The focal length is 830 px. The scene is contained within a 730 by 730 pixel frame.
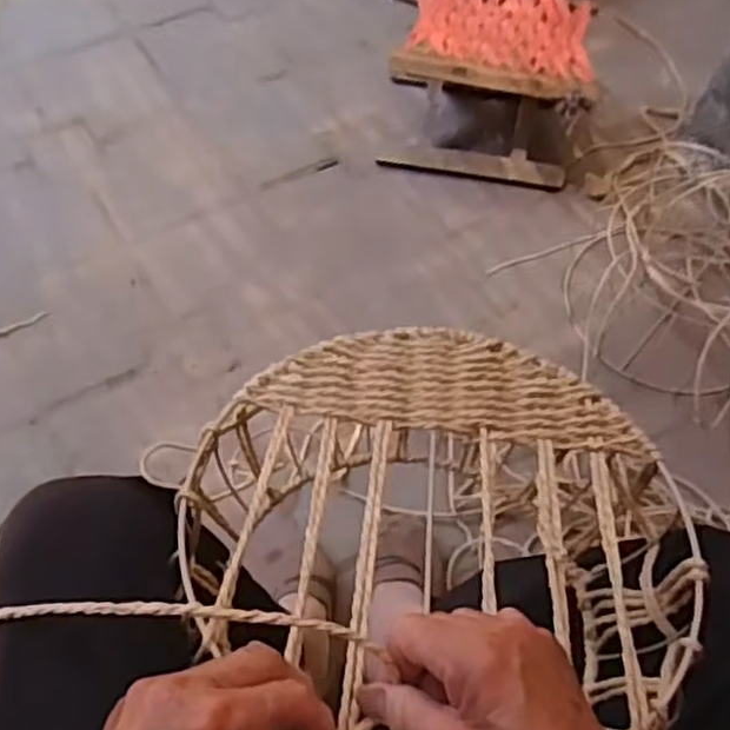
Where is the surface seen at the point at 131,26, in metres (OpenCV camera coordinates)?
(-0.407, -0.570, 1.473)

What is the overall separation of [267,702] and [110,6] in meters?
1.45

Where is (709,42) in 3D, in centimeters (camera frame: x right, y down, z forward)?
(62.7, -58.2, 166.5)

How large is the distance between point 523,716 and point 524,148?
1122mm

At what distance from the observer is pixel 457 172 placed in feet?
4.36

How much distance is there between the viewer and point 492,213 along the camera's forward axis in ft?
4.25

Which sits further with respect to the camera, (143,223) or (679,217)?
(679,217)

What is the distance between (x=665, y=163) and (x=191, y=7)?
2.770 feet

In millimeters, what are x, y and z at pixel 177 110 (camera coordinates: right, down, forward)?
(-308, -402, 1375)

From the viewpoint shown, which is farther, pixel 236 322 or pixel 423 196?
pixel 423 196

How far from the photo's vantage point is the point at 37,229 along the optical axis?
1184 millimetres

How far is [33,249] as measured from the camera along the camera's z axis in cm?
116.3

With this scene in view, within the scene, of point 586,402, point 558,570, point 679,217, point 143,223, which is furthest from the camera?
point 679,217

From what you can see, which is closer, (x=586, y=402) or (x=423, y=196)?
(x=586, y=402)

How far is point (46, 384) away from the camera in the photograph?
1.02 meters

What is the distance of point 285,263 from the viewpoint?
1.21 metres

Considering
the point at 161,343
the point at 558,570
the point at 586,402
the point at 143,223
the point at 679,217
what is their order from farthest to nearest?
the point at 679,217 → the point at 143,223 → the point at 161,343 → the point at 586,402 → the point at 558,570

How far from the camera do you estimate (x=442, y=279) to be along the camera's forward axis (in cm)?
123.3

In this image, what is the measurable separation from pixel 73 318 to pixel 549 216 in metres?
0.71

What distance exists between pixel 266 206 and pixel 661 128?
683 millimetres

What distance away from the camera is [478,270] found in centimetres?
124.5

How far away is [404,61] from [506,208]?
0.26 metres

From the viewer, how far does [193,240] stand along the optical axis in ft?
3.98
